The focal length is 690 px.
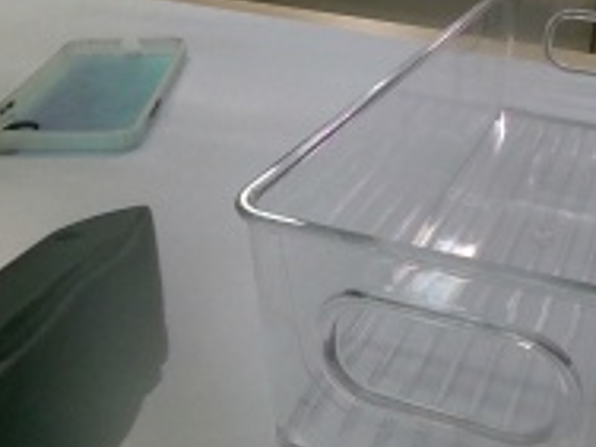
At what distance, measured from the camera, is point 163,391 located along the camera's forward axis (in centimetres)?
21.2

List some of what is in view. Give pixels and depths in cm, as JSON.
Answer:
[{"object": "bin", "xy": [511, 233], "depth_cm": 26.4}]

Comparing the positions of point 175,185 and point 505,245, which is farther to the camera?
point 175,185

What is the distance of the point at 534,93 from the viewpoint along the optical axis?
0.351 m

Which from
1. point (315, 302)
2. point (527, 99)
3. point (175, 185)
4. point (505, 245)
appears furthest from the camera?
point (527, 99)

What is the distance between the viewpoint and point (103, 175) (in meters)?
0.326

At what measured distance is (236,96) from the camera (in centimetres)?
40.0

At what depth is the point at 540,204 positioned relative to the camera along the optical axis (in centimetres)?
28.1

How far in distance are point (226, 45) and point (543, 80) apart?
22.3 centimetres

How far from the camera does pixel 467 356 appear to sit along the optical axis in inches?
7.50

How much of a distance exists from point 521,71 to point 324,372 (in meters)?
0.241

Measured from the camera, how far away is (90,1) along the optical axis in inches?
22.81

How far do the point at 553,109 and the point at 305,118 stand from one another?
5.22 inches

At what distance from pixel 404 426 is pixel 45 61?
355 millimetres

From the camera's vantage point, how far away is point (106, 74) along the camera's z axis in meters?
0.434

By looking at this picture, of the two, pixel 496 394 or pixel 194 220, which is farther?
pixel 194 220

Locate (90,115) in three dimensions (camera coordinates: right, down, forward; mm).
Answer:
(-105, -57, 382)

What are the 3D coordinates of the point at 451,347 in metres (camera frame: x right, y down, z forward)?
(0.044, 0.035, 0.192)
